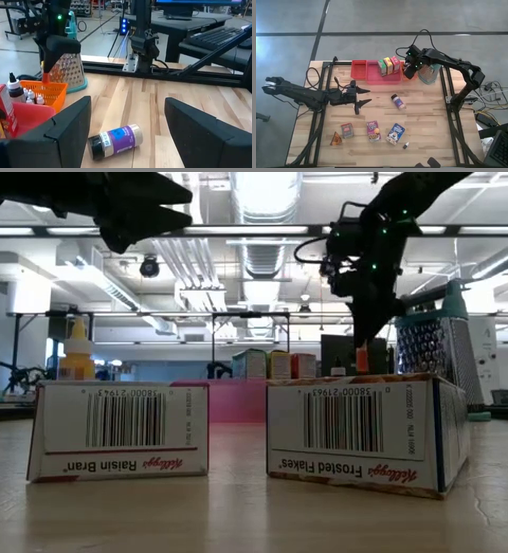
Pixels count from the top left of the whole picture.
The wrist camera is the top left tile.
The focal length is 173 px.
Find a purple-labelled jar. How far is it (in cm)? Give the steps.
Location: (115, 139)
Endpoints: (90, 149), (140, 131)
Span in pixels = √((140 − 90)² + (149 − 131)²) = 53 px
Actual span ≈ 10.9 cm
Distance = focal length × actual span / span in pixels = 173 × 10.9 / 53 = 35.6 cm
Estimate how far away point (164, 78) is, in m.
0.645
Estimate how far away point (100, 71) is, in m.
0.688
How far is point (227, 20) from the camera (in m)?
1.087
